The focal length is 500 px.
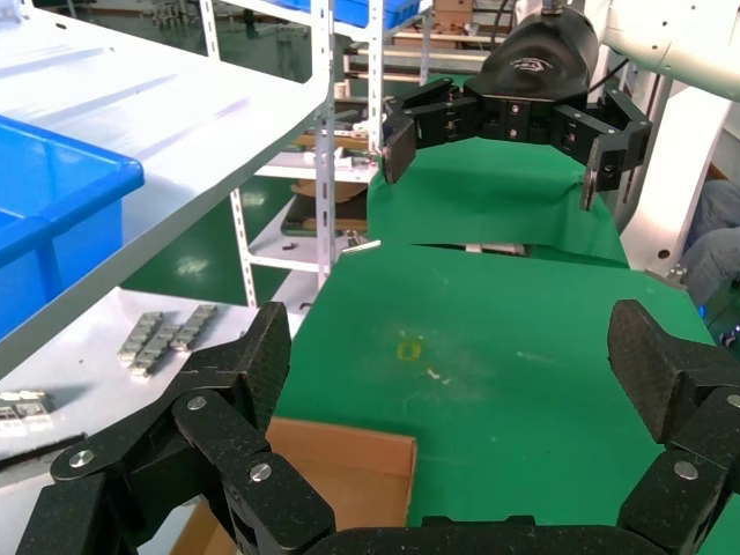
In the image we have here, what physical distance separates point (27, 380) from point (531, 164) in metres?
1.214

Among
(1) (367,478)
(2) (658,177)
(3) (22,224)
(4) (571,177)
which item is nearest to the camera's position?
(3) (22,224)

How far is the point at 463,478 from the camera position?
52.5 centimetres

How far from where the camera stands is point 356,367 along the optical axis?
66.8 cm

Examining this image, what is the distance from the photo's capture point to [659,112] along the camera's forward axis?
65.21 inches

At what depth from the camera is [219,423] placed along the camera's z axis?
10.4 cm

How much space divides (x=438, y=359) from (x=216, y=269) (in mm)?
1944

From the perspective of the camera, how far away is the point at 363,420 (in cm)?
59.3

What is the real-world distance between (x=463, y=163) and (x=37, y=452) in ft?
3.673

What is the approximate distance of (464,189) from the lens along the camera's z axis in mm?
1388

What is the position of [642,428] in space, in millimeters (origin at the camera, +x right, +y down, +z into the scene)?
(329, 183, 577)

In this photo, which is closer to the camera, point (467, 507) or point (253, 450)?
point (253, 450)

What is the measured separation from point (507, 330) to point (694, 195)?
149.0 cm

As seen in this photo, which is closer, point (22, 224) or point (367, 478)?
point (22, 224)

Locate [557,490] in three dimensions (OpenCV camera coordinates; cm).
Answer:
(19.9, 22.6, 51.2)

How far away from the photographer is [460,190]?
1393mm

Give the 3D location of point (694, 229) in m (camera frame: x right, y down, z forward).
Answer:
(1.347, -0.200, 1.973)

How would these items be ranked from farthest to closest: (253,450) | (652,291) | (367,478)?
(652,291), (367,478), (253,450)

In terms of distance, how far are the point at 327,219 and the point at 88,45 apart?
1.398 ft

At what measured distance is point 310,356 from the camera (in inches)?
27.06

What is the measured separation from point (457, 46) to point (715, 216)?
72.62 inches

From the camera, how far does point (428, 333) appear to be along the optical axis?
28.48 inches

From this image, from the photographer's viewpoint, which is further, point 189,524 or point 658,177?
point 658,177
